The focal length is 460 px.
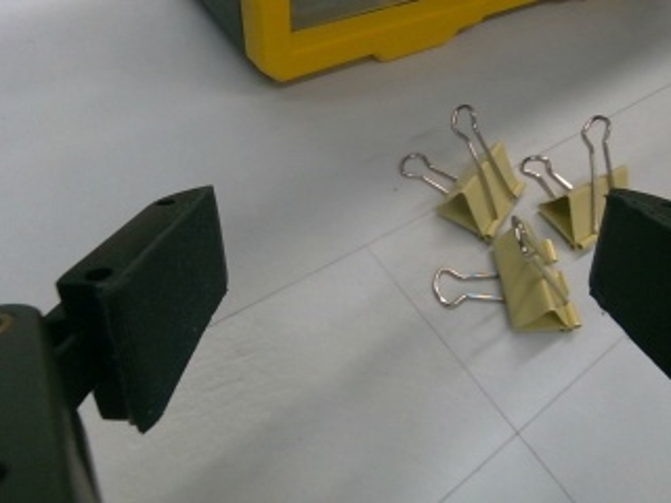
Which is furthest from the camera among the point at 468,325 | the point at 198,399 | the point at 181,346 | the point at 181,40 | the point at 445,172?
the point at 181,40

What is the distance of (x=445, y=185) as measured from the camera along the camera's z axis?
0.215m

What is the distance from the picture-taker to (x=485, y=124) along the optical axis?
0.241m

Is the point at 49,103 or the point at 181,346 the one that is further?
the point at 49,103

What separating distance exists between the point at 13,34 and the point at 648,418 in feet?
1.134

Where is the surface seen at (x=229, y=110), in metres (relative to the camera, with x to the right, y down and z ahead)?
(-0.052, -0.070, 0.232)

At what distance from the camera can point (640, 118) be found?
0.843 feet

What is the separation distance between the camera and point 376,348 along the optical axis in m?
0.168

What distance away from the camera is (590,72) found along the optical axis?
0.912 ft

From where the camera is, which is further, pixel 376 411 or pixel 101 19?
pixel 101 19

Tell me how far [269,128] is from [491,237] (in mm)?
119

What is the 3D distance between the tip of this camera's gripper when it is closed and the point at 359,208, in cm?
9.8

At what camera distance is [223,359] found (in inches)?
6.39

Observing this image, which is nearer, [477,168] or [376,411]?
[376,411]

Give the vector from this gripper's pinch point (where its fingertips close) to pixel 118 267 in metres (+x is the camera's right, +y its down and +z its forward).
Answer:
(-0.048, 0.007, -0.034)

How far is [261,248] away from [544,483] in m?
0.134

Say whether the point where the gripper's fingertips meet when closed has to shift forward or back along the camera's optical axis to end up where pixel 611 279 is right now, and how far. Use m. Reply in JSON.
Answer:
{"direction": "back", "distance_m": 0.019}

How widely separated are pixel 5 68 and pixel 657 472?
332 mm

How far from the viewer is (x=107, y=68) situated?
24.3cm

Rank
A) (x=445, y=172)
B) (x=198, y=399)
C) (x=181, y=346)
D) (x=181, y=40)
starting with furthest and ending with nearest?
(x=181, y=40)
(x=445, y=172)
(x=198, y=399)
(x=181, y=346)

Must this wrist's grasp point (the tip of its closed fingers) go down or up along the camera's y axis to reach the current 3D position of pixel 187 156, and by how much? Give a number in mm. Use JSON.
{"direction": "up", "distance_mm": 39}

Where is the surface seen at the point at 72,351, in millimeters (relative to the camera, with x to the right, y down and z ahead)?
(-37, 14, 68)

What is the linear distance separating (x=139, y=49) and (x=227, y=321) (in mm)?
171

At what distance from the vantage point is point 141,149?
8.38 inches

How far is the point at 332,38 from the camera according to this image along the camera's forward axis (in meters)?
0.234

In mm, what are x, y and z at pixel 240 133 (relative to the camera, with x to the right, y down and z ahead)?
(-45, -57, 223)
